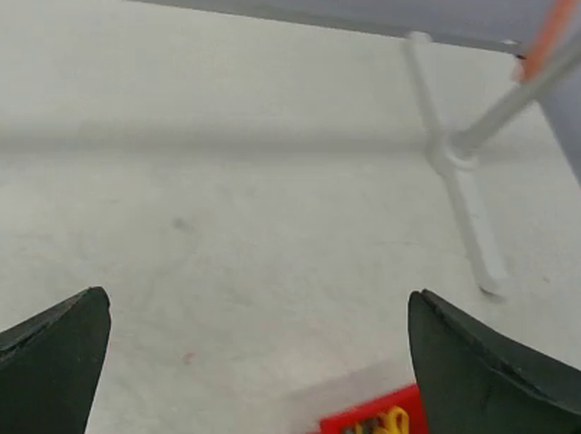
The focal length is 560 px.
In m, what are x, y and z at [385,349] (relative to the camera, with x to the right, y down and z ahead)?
(0.091, 0.127, 0.531)

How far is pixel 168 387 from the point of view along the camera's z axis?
0.421 meters

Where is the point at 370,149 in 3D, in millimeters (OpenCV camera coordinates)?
(91, -77, 649)

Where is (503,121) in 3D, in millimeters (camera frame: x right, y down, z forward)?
(236, -106, 627)

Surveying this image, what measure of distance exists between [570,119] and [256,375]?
2.369 feet

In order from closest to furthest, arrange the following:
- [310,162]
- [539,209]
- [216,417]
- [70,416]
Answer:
[70,416] < [216,417] < [310,162] < [539,209]

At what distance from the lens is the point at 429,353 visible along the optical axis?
130 millimetres

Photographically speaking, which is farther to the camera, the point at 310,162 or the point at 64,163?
the point at 310,162

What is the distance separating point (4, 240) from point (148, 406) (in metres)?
0.166

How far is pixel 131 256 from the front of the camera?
0.456m

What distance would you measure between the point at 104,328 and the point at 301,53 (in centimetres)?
57.4

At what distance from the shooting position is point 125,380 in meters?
0.409

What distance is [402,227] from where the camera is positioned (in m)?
0.616

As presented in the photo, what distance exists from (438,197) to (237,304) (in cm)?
30.3

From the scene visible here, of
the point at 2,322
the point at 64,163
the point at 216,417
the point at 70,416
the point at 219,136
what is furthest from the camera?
the point at 219,136

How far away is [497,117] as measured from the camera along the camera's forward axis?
0.626 metres

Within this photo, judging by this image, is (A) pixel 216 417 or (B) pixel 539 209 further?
(B) pixel 539 209

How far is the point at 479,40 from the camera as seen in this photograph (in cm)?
88.1

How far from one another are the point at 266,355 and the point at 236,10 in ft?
1.316

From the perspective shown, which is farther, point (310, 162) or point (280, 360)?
point (310, 162)

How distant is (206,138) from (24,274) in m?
0.216

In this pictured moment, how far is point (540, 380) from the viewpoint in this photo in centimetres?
8.6

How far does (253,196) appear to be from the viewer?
1.777 feet
